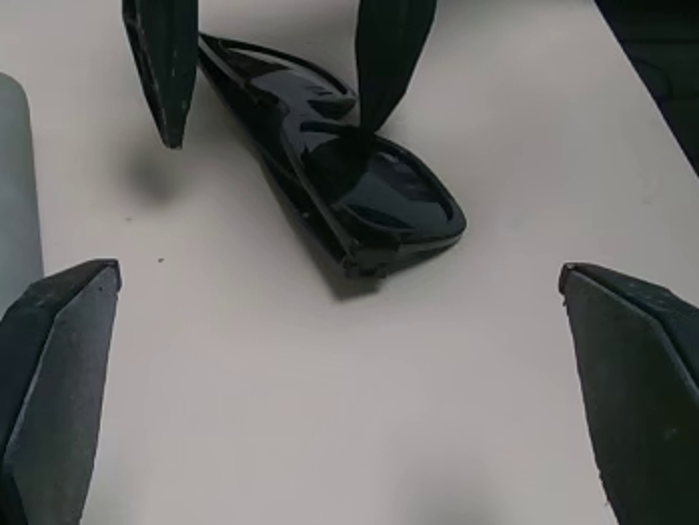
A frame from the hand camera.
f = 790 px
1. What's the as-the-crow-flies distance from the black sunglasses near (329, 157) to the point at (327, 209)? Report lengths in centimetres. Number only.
2.7
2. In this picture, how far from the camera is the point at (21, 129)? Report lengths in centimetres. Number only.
25.5
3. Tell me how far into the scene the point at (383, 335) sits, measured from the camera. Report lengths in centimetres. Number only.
20.9
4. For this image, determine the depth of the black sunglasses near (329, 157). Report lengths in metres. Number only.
0.245
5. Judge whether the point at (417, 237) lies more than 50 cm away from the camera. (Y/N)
N
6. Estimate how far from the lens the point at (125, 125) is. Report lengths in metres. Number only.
0.293
